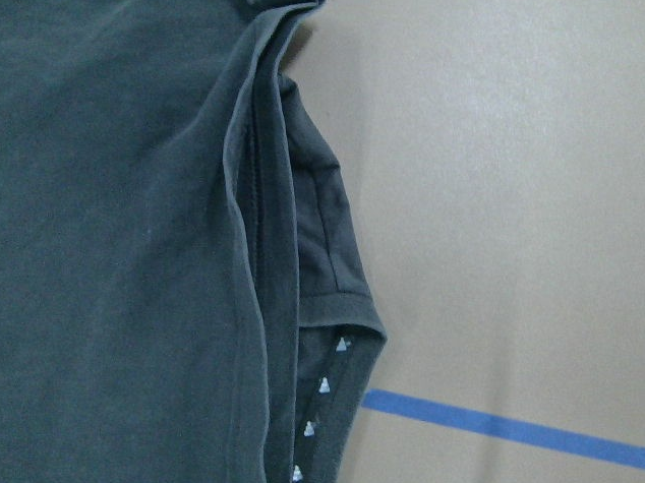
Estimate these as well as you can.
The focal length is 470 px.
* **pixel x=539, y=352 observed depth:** 23.1 centimeters
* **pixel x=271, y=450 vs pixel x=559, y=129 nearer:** Pixel x=271, y=450
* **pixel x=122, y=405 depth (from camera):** 21.5 centimeters
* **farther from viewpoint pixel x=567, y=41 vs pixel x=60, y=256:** Pixel x=567, y=41
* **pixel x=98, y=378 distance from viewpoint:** 21.7 centimeters
